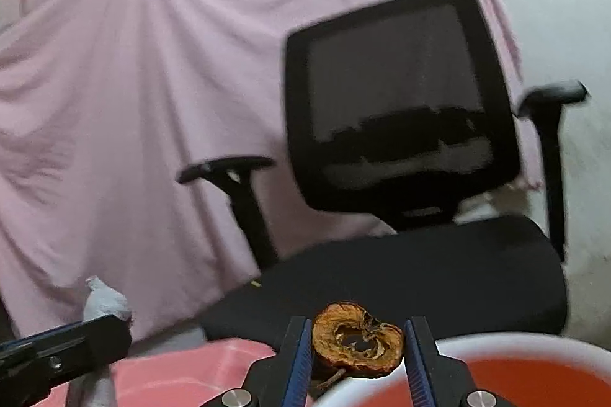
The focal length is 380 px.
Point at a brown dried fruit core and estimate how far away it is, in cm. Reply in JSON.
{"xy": [351, 341], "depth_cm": 12.2}
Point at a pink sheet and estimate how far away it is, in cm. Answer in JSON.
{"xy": [147, 70], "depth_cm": 90.3}
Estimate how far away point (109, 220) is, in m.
0.935
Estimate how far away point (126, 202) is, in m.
0.942
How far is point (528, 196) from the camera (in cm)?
125.1
